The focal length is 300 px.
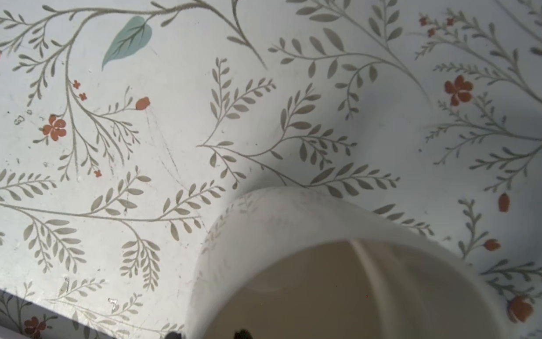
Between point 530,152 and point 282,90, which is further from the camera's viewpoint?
point 530,152

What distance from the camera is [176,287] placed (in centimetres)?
16.5

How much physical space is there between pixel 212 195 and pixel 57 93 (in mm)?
100

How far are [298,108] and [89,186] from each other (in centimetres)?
12.4

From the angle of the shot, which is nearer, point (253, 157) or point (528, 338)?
point (253, 157)

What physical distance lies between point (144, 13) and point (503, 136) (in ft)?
0.672

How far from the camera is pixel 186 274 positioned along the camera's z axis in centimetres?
16.6

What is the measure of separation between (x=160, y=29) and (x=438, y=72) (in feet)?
0.493

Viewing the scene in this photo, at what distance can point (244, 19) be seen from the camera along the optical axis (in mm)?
158

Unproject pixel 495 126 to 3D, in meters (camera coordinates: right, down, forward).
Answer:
(0.119, -0.021, 0.192)

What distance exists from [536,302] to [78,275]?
0.887ft

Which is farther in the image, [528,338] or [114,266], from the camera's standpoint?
[528,338]

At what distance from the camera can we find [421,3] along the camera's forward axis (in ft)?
0.578

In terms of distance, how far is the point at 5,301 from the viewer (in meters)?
0.146

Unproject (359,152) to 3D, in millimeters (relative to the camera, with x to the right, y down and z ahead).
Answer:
(46, -9, 178)

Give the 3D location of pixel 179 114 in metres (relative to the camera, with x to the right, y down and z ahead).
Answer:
(-0.051, -0.028, 0.156)

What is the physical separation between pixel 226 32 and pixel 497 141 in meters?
0.159

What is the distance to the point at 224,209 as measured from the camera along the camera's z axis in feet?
0.545

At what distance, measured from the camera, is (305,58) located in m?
0.167

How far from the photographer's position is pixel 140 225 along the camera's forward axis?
158mm

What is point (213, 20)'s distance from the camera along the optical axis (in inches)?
6.11
